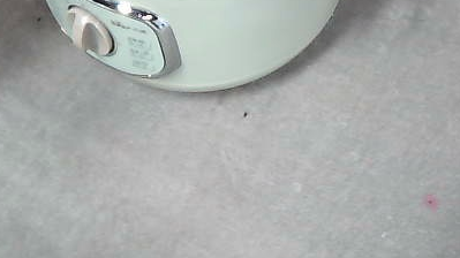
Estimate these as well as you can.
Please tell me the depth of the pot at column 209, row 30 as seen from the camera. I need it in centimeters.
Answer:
35.1 cm
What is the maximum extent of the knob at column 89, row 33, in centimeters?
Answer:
3.9 cm
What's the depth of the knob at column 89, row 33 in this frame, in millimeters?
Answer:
363 mm
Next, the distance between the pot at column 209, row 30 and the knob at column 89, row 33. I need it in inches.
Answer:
3.3 in
